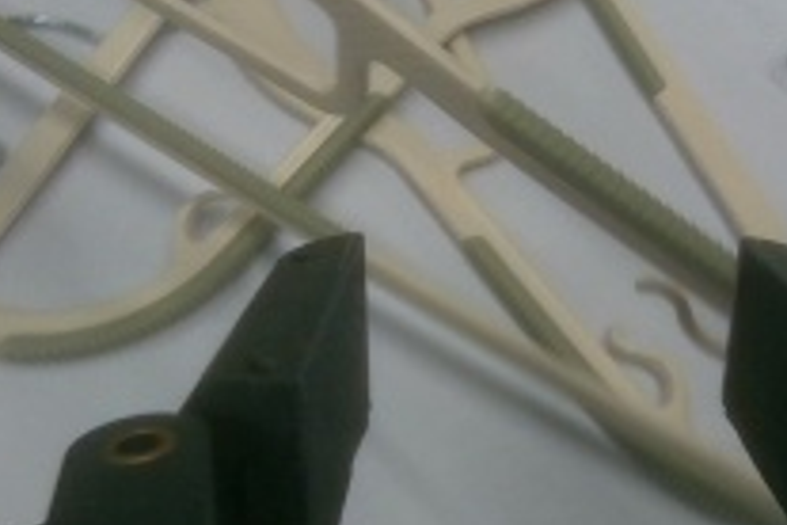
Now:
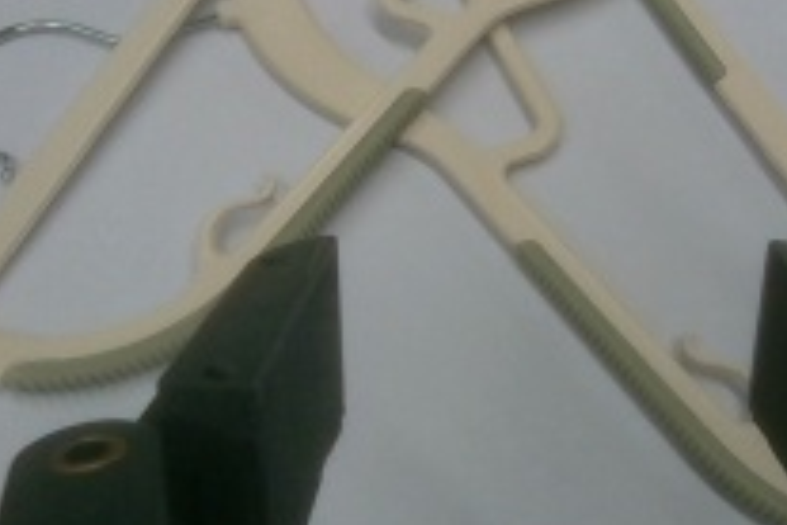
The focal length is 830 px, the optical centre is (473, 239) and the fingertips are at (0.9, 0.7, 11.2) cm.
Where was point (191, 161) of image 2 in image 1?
[170, 154]
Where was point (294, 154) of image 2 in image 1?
[265, 149]
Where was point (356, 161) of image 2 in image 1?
[322, 158]
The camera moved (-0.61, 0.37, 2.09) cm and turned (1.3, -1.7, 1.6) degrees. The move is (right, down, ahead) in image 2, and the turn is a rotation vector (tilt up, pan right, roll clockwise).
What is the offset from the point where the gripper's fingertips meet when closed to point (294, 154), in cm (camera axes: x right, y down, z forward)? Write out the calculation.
In image 1: (265, 149)
Lens distortion: small
Corrected for the turn = (265, 149) rotated by (-1.3, 1.7, -1.6) degrees = (289, 174)
Parallax in y = 174 − 154 = 20 px
Pixels from centre = 174 − 239 = -65 px
Depth = (focal length × move down − pixels from centre × move ahead) / parallax = (830 × 0.37 − (-65) × 2.09) / 20 = (307.1 − (-135.85)) / 20 = 442.95 / 20 = 22.1 cm
Right of the camera = (x − centre x) × depth / focal length = (294 − 473) × 22.1 / 830 = -4.8 cm
Down from the camera = (y − centre y) × depth / focal length = (154 − 239) × 22.1 / 830 = -2.3 cm
Offset = (right, down, depth) − fingertips = (-4.8, -2.3, 22.1) − (0.9, 0.7, 11.2) = (-5.7, -3.0, 10.9) cm
Would closing now pinch that exact spot? no
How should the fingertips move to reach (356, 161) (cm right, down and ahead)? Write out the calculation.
In image 1: (322, 158)
Lens distortion: small
Corrected for the turn = (322, 158) rotated by (-1.3, 1.7, -1.6) degrees = (346, 181)
Parallax in y = 181 − 161 = 20 px
Pixels from centre = 181 − 239 = -58 px
Depth = (focal length × move down − pixels from centre × move ahead) / parallax = (830 × 0.37 − (-58) × 2.09) / 20 = (307.1 − (-121.22)) / 20 = 428.32 / 20 = 21.4 cm
Right of the camera = (x − centre x) × depth / focal length = (356 − 473) × 21.4 / 830 = -3.0 cm
Down from the camera = (y − centre y) × depth / focal length = (161 − 239) × 21.4 / 830 = -2.0 cm
Offset = (right, down, depth) − fingertips = (-3.0, -2.0, 21.4) − (0.9, 0.7, 11.2) = (-3.9, -2.7, 10.2) cm
Would closing now pinch that exact spot? no
